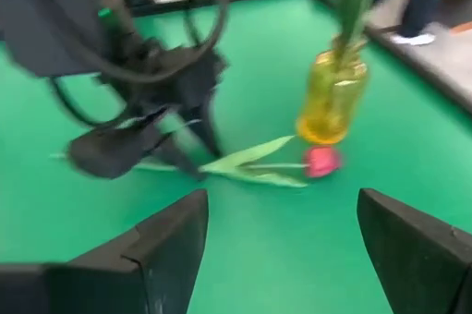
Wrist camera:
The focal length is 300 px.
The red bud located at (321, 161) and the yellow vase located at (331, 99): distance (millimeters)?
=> Best guess: 69 mm.
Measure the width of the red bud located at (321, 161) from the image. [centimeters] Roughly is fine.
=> 4 cm or so.
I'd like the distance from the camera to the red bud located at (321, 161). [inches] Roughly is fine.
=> Looks like 13 in.
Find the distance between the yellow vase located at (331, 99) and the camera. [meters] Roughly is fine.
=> Its depth is about 0.33 m.
